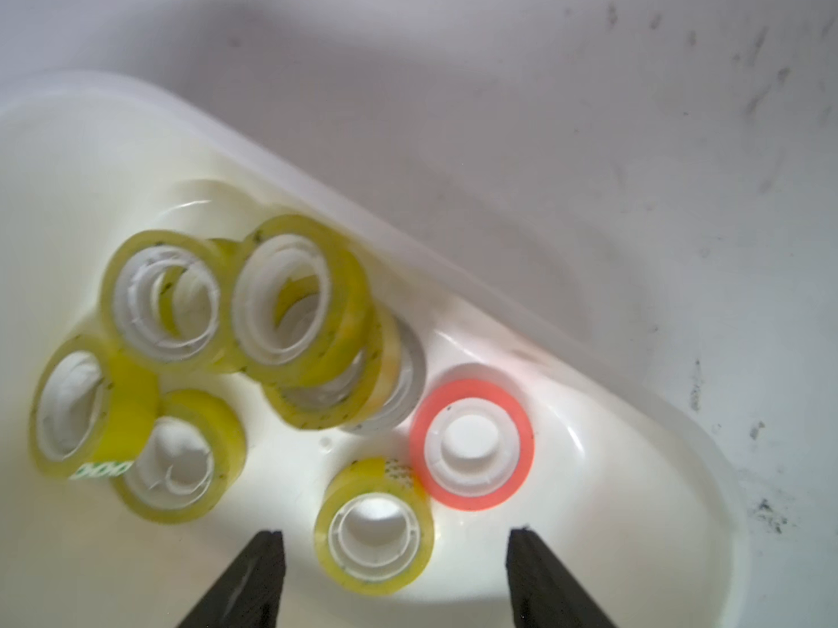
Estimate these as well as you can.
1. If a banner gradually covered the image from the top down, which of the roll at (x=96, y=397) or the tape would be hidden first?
the roll
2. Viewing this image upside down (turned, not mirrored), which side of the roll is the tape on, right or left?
left
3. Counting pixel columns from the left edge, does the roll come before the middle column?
yes
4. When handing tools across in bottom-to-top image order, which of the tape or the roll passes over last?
the roll
